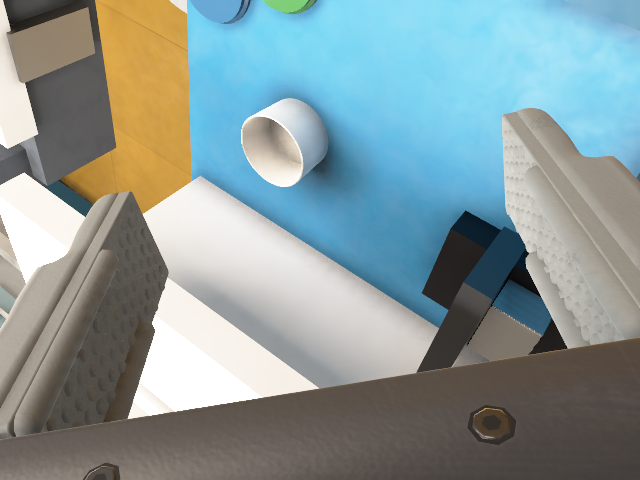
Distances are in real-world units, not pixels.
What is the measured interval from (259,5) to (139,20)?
1.69 m

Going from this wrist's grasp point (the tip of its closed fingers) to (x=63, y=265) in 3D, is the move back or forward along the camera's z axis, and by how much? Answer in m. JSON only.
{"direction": "back", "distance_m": 0.029}

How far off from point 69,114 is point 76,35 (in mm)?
194

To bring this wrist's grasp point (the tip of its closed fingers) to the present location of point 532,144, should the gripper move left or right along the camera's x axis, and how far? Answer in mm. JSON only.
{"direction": "right", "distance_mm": 46}

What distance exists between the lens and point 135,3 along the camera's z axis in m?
2.12

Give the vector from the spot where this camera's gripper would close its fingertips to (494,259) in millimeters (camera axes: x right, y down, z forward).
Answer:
(171, 30, 413)

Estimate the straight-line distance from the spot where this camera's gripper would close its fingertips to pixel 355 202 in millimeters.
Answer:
621

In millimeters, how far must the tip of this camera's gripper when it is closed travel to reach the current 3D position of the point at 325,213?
667

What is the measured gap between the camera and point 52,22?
42.72 inches

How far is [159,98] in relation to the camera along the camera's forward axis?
92.84 inches

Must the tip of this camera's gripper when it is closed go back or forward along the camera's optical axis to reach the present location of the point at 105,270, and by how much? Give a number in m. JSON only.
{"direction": "back", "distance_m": 0.030}

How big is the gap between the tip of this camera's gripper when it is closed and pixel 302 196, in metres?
0.68

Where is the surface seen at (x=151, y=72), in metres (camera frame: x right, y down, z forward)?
(-0.670, -0.667, 2.294)

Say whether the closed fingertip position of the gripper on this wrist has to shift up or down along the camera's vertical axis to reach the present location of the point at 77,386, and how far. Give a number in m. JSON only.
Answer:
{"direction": "down", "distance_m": 0.039}

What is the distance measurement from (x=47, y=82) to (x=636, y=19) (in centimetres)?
110.1

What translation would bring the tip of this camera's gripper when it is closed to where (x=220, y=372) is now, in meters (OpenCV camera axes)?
(-0.092, 0.133, 0.379)

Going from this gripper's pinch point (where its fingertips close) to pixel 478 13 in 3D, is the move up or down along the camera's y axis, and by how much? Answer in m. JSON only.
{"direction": "up", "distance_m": 0.200}

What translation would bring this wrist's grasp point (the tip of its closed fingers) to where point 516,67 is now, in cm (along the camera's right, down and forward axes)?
(18.5, -15.2, 38.9)

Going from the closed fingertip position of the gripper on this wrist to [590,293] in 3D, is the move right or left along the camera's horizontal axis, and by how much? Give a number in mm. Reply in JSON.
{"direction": "right", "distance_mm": 47}

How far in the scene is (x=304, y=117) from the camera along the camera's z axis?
70.7 cm
